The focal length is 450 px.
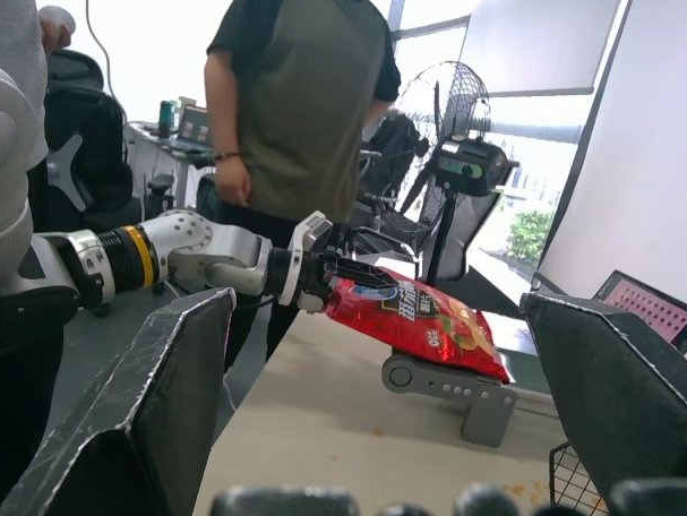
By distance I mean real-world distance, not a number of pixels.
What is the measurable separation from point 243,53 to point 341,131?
255 millimetres

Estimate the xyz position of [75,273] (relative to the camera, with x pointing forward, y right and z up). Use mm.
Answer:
(369, -223, -13)

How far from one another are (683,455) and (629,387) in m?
0.011

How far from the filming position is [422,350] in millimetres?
447

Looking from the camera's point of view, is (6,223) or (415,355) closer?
(6,223)

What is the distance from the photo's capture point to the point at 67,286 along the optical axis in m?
0.356

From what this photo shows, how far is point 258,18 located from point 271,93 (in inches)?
6.02

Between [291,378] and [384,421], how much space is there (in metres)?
0.108

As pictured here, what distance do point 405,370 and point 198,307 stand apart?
1.265 ft

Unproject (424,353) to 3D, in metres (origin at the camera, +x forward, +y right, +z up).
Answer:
(0.445, 0.081, -0.095)

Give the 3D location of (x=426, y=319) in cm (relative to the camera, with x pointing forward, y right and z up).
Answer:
(46.7, 8.6, -6.4)

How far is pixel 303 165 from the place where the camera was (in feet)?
3.165

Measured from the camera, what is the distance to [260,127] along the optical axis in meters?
0.940

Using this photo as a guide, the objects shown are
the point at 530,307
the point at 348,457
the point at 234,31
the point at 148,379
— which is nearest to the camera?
the point at 148,379

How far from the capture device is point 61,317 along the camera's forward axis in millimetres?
356

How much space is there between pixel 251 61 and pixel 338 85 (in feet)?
0.614

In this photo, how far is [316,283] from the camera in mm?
472

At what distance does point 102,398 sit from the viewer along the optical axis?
2.47 inches

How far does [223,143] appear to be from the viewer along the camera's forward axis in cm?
93.3

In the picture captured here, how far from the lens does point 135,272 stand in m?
0.404

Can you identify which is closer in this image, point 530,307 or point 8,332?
point 530,307

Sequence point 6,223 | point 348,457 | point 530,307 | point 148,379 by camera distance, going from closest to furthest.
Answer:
1. point 148,379
2. point 530,307
3. point 6,223
4. point 348,457

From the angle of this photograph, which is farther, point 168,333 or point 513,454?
point 513,454
